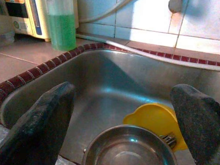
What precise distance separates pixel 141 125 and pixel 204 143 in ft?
0.969

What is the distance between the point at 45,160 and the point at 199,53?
1.469 feet

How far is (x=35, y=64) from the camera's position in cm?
30.3

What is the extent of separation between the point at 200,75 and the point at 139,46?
0.175m

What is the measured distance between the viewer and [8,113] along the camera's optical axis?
0.218 meters

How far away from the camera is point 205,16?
0.376 meters

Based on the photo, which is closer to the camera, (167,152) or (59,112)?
(59,112)

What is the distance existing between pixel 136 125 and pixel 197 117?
295 millimetres

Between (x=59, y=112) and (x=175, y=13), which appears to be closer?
(x=59, y=112)

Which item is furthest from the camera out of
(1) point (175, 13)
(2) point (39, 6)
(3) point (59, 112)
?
(1) point (175, 13)

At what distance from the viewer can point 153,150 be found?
311mm

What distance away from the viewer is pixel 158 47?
43.0 centimetres

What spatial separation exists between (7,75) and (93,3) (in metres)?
0.346

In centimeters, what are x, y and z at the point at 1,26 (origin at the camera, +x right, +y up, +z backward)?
(-27.6, 14.4, -37.5)

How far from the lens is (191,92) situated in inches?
3.24

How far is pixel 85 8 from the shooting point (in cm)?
49.1

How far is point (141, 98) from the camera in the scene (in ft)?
1.430

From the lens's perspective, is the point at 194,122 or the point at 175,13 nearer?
the point at 194,122

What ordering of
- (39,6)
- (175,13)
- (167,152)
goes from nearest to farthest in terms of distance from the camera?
(167,152)
(39,6)
(175,13)

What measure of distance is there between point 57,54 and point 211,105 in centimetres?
34.1

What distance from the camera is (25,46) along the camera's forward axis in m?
0.388

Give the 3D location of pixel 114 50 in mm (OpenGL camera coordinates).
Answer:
(14, 91, -420)

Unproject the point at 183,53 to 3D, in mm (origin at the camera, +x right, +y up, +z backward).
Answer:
(198, 78, -399)
